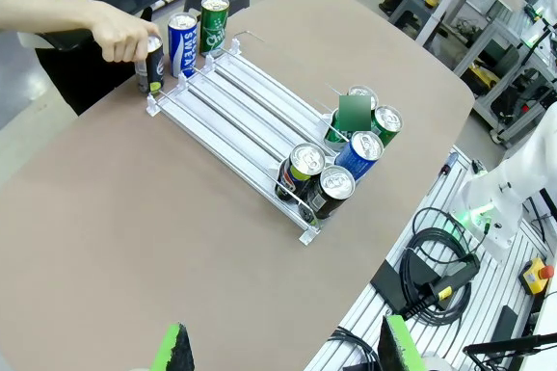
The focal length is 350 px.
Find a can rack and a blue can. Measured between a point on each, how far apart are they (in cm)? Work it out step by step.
Can rack: pixel (249, 120), depth: about 62.0 cm
Blue can: pixel (362, 150), depth: about 47.8 cm
Difference in the image plane: about 19.0 cm
Depth difference = 62.0 - 47.8 = 14.2 cm
Straight-line distance = sqrt(difference in the image plane^2 + depth difference^2) = sqrt(19.0^2 + 14.2^2) = 23.7 cm
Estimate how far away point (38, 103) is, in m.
1.536
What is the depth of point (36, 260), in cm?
48.3
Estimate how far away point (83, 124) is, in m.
0.567
